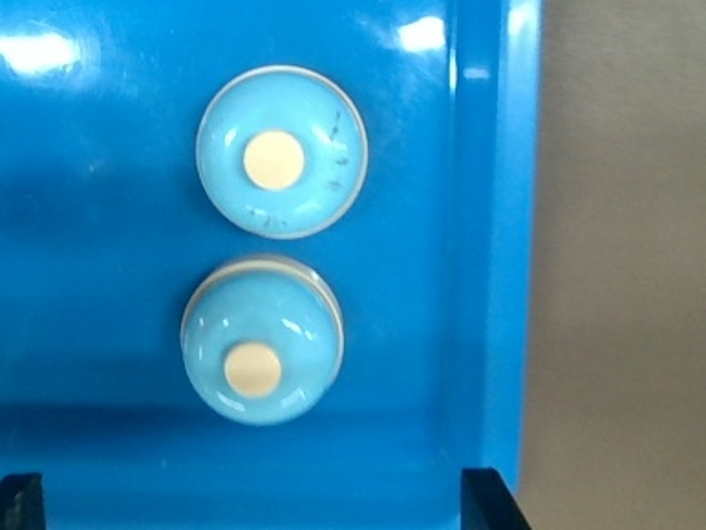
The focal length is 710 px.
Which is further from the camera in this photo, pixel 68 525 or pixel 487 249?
pixel 68 525

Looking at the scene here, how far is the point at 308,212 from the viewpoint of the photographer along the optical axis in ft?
0.803

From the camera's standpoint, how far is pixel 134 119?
268mm

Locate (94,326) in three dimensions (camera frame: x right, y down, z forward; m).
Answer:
(-0.107, 0.025, 0.287)

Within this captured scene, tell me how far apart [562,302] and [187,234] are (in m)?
0.152

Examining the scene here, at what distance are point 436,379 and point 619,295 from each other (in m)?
0.080

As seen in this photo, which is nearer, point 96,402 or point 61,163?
point 61,163

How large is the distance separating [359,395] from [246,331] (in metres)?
0.068

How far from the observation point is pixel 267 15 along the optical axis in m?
0.261

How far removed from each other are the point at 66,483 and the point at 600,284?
0.235 metres

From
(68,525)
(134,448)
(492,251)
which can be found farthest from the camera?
(134,448)

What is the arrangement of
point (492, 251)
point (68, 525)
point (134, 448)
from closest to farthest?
point (492, 251), point (68, 525), point (134, 448)

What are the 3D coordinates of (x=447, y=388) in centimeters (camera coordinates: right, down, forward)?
(3.7, 4.9, 29.3)

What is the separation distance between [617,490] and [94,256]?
0.781 ft

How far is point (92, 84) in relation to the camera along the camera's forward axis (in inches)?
10.43

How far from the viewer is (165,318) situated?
28.7 cm

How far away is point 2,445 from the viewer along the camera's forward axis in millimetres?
298

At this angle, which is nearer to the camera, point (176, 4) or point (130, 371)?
point (176, 4)

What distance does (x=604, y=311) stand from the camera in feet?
0.960

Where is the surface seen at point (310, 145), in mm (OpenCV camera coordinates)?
(-15, -40, 235)

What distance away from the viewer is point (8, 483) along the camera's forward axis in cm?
13.8

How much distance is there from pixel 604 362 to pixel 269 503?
0.147 meters

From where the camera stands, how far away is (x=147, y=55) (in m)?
0.263
